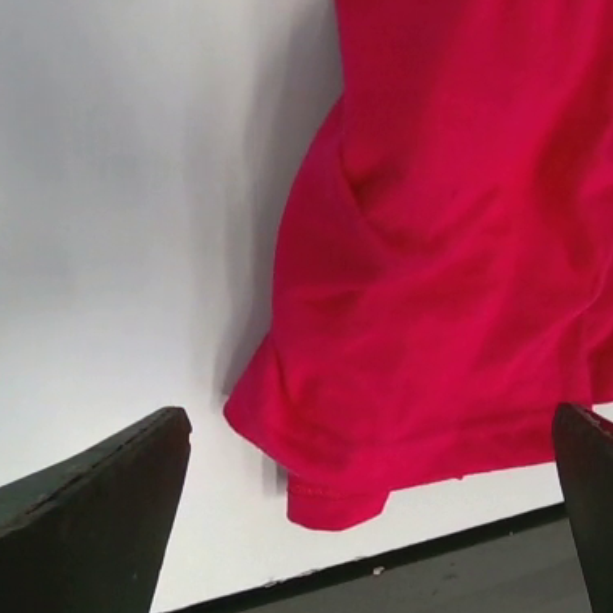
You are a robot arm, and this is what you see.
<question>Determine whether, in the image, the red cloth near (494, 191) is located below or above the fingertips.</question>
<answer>Above.</answer>
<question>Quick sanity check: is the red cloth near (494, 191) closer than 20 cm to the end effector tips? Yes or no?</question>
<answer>Yes.</answer>
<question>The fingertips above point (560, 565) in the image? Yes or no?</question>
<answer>Yes.</answer>
